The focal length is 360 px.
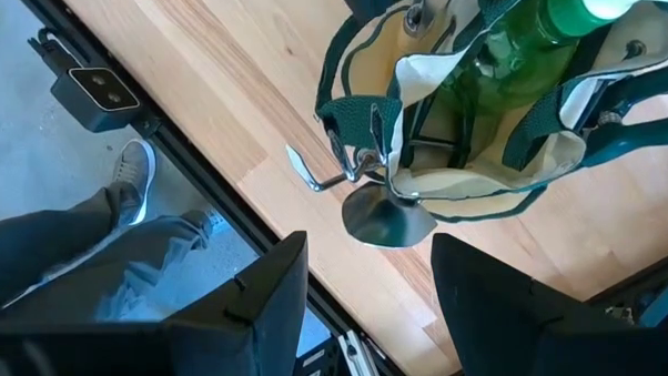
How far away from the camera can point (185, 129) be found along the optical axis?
339mm

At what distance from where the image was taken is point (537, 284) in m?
0.072

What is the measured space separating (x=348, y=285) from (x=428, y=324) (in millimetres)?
91

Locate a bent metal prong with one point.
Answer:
(301, 168)

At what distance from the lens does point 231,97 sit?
32.4 centimetres

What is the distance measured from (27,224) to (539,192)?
1.132 metres

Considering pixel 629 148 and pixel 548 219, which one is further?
pixel 548 219

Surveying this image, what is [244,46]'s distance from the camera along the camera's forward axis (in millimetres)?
309

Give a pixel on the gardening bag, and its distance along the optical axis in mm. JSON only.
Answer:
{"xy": [464, 195], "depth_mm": 186}

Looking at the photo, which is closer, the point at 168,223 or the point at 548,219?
the point at 548,219

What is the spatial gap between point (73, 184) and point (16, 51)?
0.466 meters

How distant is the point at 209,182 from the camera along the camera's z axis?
348 mm

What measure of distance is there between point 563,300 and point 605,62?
177 millimetres

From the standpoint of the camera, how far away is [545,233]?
32.3 cm

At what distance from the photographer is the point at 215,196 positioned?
35.1 centimetres

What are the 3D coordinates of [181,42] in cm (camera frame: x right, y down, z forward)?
(-13.3, -12.7, 31.5)

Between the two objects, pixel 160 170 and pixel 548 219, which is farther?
pixel 160 170

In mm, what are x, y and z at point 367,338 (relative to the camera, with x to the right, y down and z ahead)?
(36, 160, 381)

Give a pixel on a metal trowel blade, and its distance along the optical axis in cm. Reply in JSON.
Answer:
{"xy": [387, 216], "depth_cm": 17.3}

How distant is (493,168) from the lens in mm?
219

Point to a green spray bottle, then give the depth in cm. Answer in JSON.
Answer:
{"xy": [508, 57], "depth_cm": 20.3}
